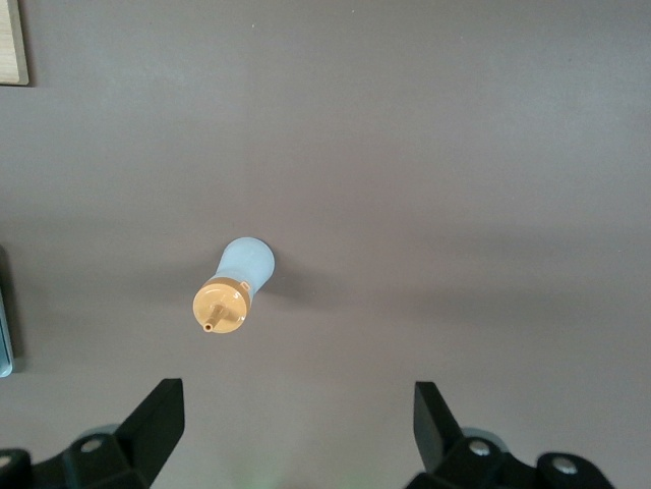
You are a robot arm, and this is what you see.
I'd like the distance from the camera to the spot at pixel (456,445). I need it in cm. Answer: ~10.8 centimeters
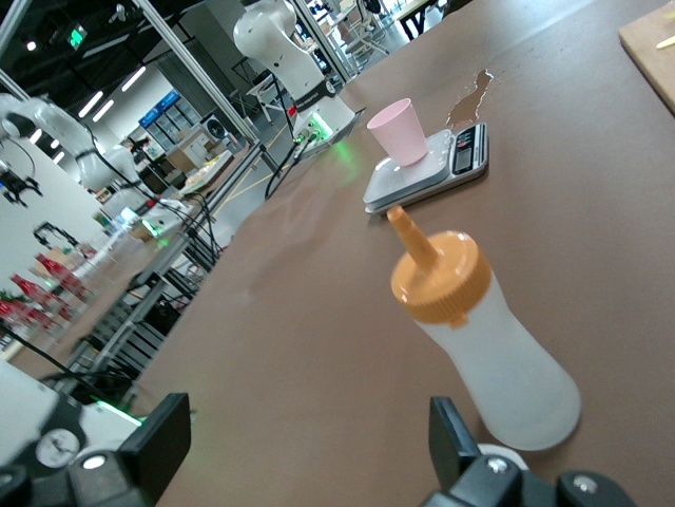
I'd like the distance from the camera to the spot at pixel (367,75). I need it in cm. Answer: ~163.3 centimeters
